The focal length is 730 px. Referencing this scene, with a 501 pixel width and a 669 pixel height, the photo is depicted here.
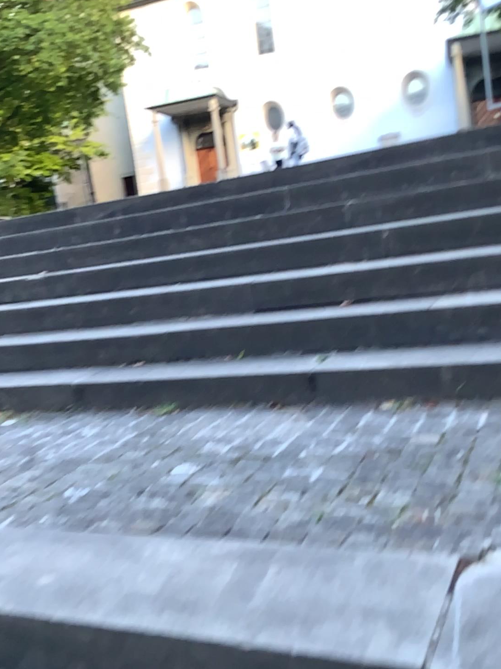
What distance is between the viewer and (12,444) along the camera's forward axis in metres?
2.92

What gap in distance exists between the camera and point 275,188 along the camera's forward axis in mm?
4525

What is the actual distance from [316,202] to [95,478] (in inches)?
97.5

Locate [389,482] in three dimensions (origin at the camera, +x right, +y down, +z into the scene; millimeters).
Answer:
(366, 390, 1955)

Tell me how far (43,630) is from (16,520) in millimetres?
650

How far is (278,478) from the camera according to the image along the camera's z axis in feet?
6.90

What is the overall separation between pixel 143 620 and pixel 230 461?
0.98m

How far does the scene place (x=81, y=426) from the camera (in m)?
3.12

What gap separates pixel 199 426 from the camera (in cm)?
289

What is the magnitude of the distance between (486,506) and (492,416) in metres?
0.68

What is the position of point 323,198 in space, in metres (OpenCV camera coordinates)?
(0.43, -0.80, 4.28)

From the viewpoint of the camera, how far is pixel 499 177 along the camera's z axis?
365cm

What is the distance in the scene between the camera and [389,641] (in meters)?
1.22

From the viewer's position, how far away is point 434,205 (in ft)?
12.2

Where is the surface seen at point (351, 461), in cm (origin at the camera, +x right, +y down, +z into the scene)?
(30, 37, 217)

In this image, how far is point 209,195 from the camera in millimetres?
4707

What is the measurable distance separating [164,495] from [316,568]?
0.68 meters

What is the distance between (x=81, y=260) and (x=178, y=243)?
0.70 m
